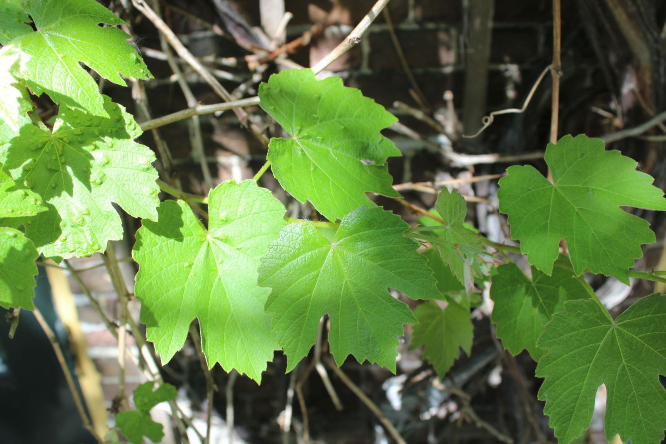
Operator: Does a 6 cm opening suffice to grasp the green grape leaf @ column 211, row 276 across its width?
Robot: no
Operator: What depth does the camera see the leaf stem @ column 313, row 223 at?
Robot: 43.3 cm.
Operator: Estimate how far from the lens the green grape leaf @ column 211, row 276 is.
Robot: Depth: 41.0 cm.
